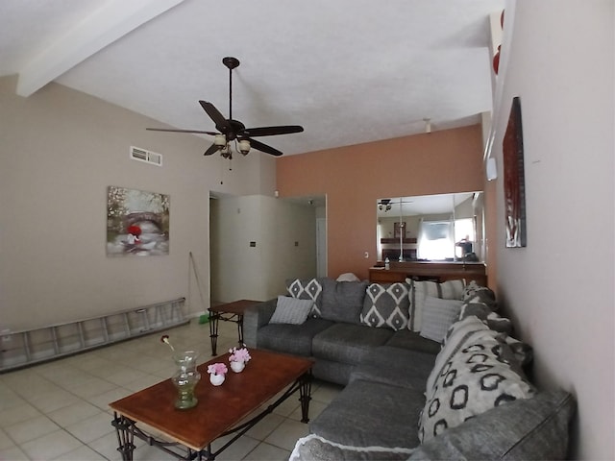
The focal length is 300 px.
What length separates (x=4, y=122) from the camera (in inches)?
123

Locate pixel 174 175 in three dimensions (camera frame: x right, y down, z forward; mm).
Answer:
(-2161, -897, 4824)

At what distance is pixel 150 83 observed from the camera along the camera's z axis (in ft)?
11.4

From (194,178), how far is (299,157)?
7.12 feet

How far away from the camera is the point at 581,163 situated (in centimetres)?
69

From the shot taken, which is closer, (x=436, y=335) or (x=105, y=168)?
(x=436, y=335)

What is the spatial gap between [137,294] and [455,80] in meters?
4.99

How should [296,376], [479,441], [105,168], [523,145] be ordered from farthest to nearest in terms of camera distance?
[105,168] → [296,376] → [523,145] → [479,441]

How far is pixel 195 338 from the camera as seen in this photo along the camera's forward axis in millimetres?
4070

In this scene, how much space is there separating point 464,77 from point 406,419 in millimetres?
3513

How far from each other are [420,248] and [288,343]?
3.20 metres

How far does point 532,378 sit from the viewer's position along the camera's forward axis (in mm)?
1174

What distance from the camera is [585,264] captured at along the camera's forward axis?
684 millimetres

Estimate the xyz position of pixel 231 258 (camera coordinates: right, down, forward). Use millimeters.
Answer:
(-1598, 593, 6215)

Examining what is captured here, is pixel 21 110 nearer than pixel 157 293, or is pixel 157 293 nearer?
pixel 21 110

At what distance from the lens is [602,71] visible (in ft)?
1.90

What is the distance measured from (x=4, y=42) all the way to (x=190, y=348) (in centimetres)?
352

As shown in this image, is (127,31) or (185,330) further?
(185,330)

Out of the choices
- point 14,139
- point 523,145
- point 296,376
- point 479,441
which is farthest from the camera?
point 14,139

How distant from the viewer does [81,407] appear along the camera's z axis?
2352 millimetres

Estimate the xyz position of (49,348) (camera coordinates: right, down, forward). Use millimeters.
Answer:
(-2908, 1327, 3350)

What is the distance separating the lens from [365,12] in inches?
94.5

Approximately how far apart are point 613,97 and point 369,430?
4.63 ft
